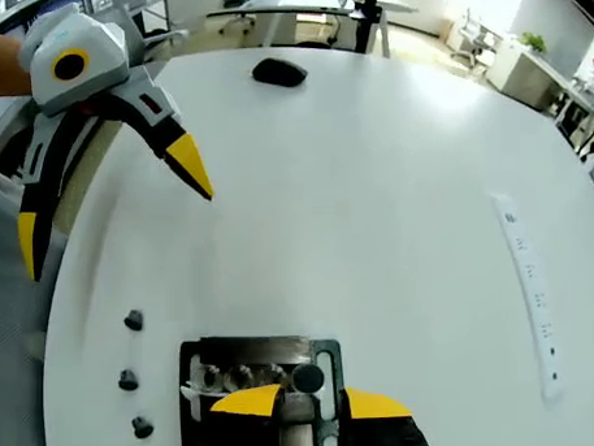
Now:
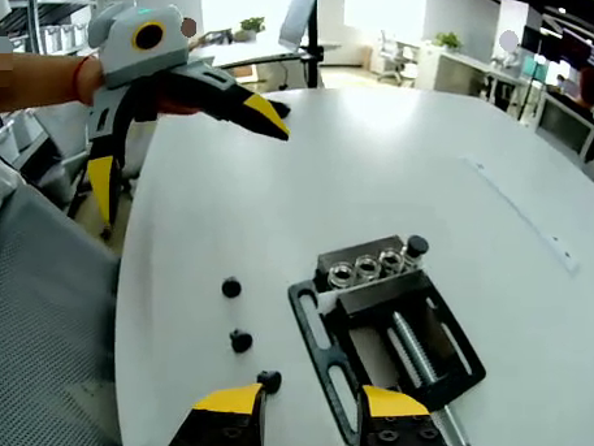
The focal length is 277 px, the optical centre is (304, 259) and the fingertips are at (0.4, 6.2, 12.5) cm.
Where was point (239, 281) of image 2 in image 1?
[144, 318]
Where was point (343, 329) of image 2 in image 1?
[207, 419]
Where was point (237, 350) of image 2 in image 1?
[124, 388]
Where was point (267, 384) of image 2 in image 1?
[137, 431]
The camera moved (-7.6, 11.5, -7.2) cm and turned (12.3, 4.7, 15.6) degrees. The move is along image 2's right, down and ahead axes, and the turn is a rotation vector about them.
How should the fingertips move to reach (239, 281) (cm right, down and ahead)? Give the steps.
In image 1: (144, 318)
Lens distortion: too large to triangulate
Depth by eye: about 26.3 cm
Right of the camera = (x - centre x) * depth / focal length = (239 - 304) * 26.3 / 277 = -6.2 cm
Down from the camera = (y - centre y) * depth / focal length = (281 - 259) * 26.3 / 277 = 2.1 cm
From the fingertips = (right, down, depth) - fingertips = (-6.2, 2.1, 26.3) - (0.4, 6.2, 12.5) = (-6.6, -4.1, 13.8) cm
Between the fingers? no
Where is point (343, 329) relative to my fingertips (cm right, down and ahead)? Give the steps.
In image 1: (207, 419)
Lens distortion: too large to triangulate
Depth by eye: about 20.7 cm
Right of the camera: about 3.0 cm
Down from the camera: about 5.4 cm
From the fingertips = (right, down, depth) - fingertips = (3.0, 5.4, 20.7) - (0.4, 6.2, 12.5) = (2.6, -0.8, 8.2) cm
Between the fingers? no
